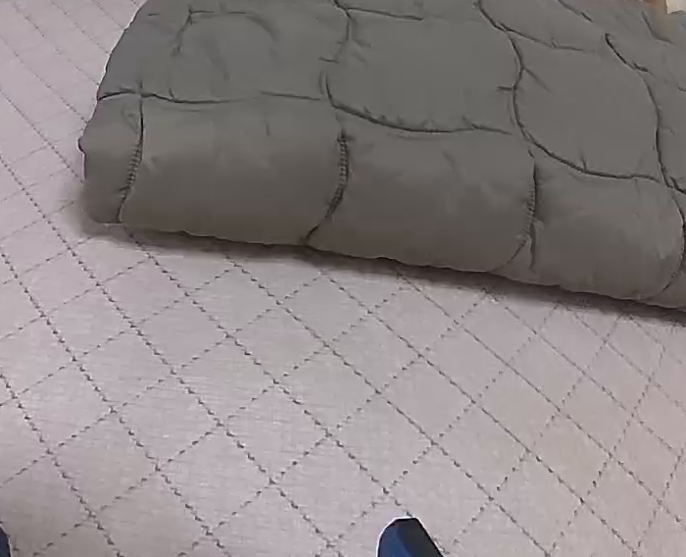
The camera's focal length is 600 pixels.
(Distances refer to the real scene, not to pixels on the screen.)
(1) dist point (97, 446) to point (681, 408)?
Solution: roughly 30.5 centimeters
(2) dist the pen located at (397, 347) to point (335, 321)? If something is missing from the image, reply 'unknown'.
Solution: unknown
(3) Is the camera more than 11 centimeters away from point (18, 345)?
Solution: Yes
(4) How far back from the lens is the grey-brown quilted jacket located at (474, 134)? If something is missing from the image, reply 'unknown'.
Solution: Maybe 28.6 centimeters.
